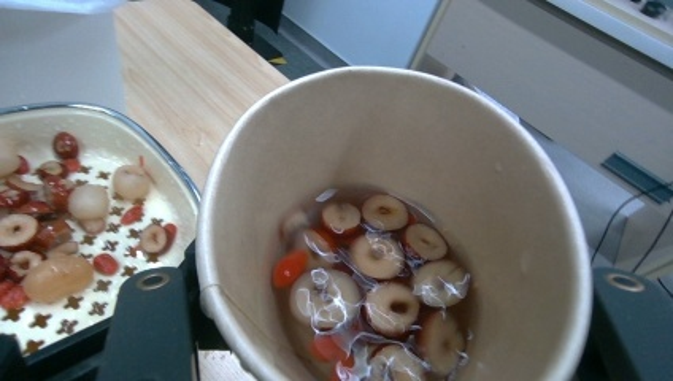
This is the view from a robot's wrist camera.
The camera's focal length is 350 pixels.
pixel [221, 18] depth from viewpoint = 1657 mm.
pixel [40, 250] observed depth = 161 mm.
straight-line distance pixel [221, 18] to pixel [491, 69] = 1251 mm.
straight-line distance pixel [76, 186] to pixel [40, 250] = 45 mm.
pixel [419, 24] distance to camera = 1369 mm.
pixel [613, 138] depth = 1118 mm.
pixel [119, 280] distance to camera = 169 mm.
